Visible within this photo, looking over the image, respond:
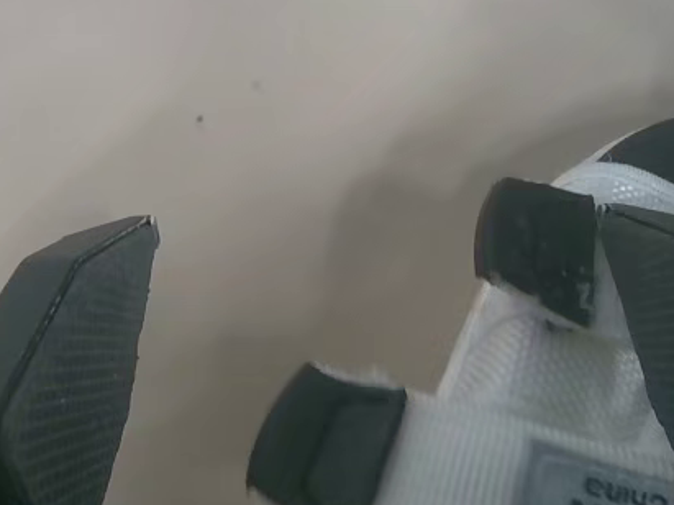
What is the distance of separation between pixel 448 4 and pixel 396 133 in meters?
0.047

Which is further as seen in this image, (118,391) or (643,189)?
(643,189)

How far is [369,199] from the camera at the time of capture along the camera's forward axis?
5.32 inches

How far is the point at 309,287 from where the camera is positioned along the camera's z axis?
0.122 metres

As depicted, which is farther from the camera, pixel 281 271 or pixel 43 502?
pixel 281 271

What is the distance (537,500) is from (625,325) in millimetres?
32

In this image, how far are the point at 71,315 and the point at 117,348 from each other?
0.048ft

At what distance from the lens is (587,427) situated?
9.6cm

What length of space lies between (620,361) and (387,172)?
61 millimetres

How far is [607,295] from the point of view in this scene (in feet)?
0.327

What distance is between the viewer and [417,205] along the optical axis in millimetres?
136

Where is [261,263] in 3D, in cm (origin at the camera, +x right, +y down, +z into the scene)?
(-1.4, 0.2, 12.3)

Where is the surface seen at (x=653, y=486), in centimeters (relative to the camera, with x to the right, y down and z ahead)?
(3.9, 2.9, 8.2)

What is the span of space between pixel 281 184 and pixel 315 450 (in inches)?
2.38

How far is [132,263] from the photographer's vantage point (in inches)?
3.53

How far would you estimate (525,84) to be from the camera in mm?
158

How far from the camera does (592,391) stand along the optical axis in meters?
0.098

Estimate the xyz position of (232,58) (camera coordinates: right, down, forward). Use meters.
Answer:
(-0.024, -0.045, 0.146)

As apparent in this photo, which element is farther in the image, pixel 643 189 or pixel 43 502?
pixel 643 189

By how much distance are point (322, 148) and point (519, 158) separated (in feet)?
0.150

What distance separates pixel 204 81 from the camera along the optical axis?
141 millimetres
